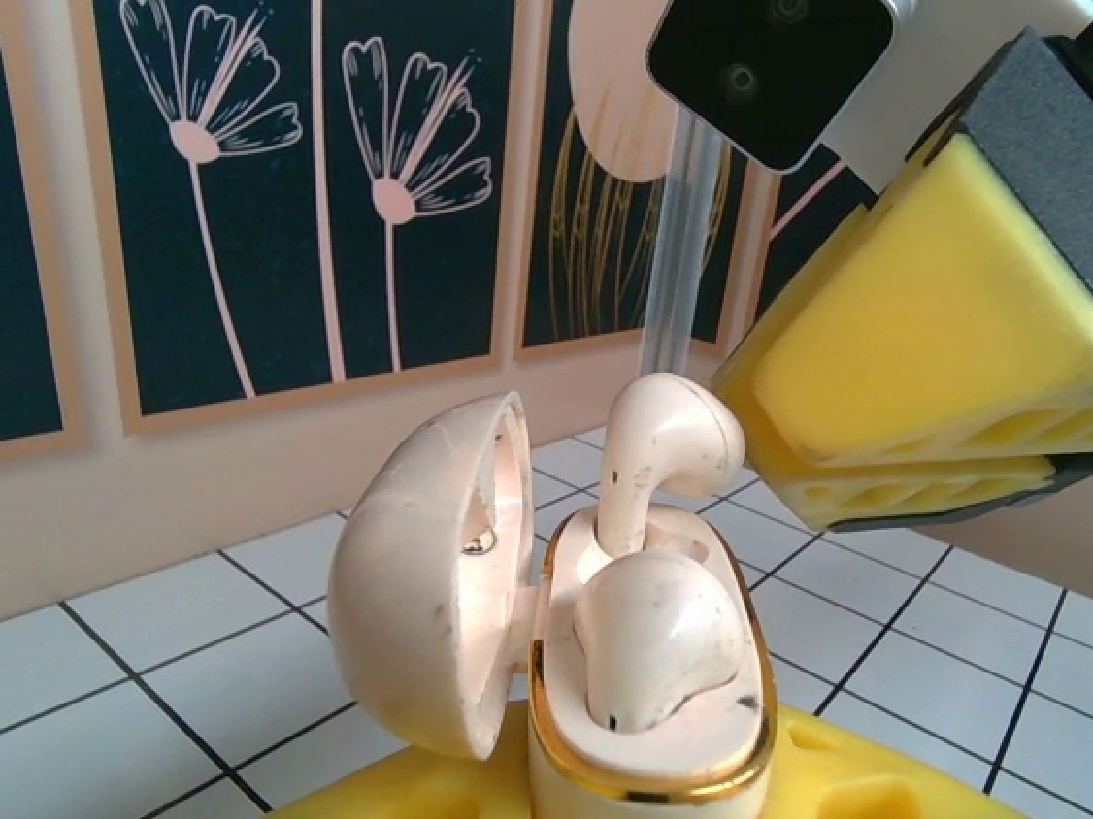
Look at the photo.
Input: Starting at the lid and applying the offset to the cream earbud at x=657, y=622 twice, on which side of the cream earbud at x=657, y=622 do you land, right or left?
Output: Right.
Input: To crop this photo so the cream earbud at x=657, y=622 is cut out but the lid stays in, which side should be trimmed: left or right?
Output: Right.
